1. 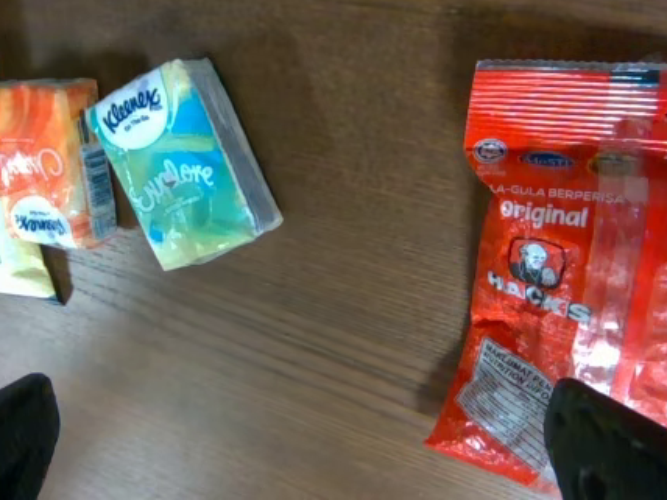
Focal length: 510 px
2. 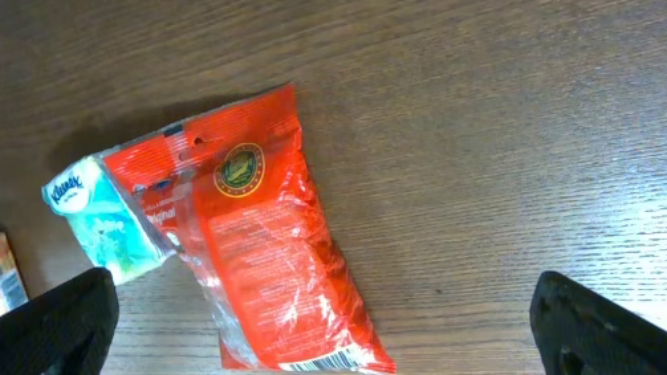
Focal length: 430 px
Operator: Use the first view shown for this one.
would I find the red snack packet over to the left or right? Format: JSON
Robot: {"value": "right"}
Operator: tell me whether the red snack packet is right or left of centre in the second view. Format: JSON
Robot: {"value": "left"}
